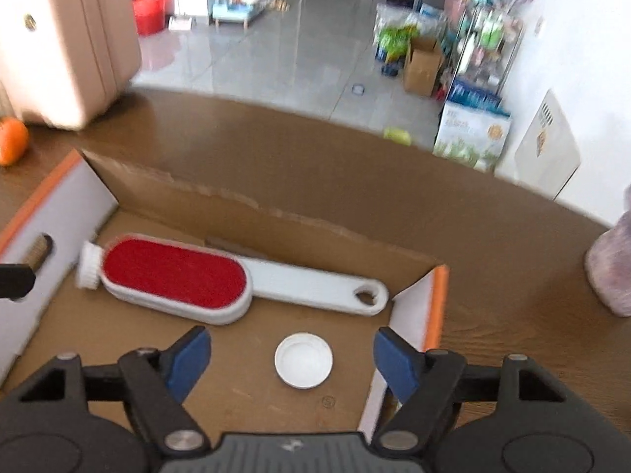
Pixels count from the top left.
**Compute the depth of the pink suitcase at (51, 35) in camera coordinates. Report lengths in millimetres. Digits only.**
282

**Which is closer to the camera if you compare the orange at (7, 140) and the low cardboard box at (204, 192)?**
low cardboard box

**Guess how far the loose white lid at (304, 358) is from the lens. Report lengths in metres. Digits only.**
0.257

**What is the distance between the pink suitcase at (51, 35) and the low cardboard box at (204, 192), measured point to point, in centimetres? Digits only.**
27.2

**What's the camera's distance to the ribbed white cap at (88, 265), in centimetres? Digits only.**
26.8

